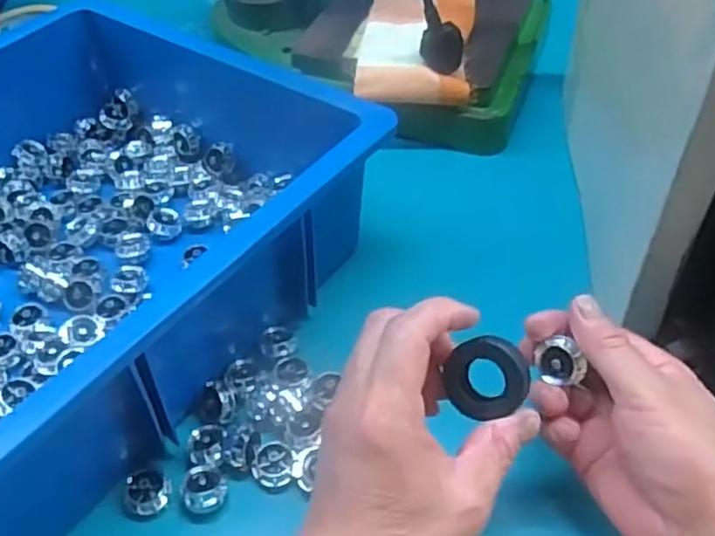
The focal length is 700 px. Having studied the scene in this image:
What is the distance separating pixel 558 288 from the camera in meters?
0.482

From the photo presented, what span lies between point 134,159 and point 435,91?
0.250 m

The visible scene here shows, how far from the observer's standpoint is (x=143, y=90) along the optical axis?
59.3 centimetres

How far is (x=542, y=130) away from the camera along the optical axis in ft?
2.081

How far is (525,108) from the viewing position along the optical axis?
0.659 m

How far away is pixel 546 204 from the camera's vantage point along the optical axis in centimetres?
55.8

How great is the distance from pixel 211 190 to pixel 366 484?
320 millimetres

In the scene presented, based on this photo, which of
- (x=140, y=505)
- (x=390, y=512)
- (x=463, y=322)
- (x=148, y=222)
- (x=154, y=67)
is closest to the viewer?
(x=390, y=512)

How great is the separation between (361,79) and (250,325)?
0.801ft

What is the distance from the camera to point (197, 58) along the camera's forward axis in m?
0.524

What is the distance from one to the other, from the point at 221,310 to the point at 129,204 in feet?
0.484

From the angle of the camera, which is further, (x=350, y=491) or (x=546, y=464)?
(x=546, y=464)

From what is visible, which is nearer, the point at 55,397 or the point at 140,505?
the point at 55,397

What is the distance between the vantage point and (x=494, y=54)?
24.58 inches

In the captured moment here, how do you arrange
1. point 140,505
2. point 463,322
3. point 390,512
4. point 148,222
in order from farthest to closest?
1. point 148,222
2. point 140,505
3. point 463,322
4. point 390,512

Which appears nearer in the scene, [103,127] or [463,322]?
[463,322]

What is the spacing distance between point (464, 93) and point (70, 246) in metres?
0.326

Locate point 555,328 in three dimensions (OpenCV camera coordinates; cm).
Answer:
(9.8, 3.0, 35.4)

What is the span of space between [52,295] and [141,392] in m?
0.165

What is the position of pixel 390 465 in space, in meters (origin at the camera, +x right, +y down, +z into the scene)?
(0.013, 0.078, 0.276)

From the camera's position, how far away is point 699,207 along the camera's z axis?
1.162ft

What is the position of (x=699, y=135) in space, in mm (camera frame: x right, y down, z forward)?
(157, -61, 332)

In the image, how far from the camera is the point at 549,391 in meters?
0.349
